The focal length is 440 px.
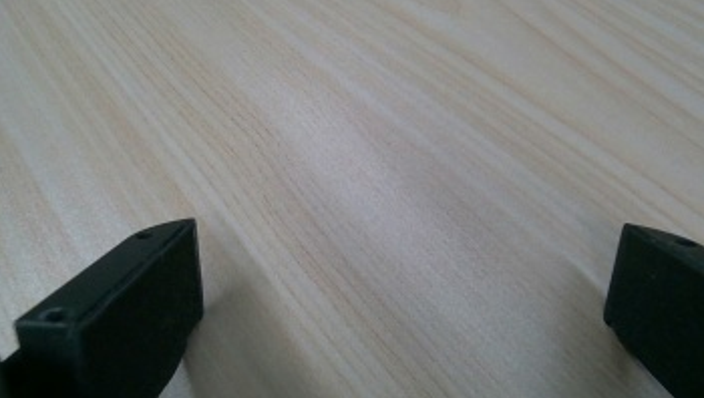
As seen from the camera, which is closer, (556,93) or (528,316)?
(528,316)

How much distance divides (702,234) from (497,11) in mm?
90

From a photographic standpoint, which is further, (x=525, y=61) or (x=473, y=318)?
(x=525, y=61)

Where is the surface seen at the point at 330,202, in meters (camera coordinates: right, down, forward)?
(-0.005, 0.001, 0.111)

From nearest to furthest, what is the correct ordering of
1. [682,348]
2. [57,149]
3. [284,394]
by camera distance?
[682,348] < [284,394] < [57,149]

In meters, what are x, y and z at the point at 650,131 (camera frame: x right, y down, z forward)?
(0.084, -0.019, 0.121)

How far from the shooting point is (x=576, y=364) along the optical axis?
9.1cm

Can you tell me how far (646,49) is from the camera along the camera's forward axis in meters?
0.14

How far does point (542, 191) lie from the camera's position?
11.2 centimetres

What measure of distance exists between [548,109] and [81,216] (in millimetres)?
129

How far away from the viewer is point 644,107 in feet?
0.41

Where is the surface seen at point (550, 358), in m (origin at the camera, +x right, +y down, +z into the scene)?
(0.042, 0.034, 0.092)

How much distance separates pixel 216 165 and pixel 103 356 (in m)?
0.07

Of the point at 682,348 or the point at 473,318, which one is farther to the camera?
the point at 473,318

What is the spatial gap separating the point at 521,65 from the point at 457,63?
0.064ft

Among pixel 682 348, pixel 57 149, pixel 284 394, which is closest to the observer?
pixel 682 348

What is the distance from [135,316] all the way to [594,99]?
0.13m

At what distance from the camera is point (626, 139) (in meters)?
0.12

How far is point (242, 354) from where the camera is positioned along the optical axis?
3.70 inches

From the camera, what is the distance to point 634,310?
0.08m

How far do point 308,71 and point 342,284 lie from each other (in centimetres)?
6.7

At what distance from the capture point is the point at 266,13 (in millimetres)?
145

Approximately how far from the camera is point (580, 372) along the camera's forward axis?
0.297ft
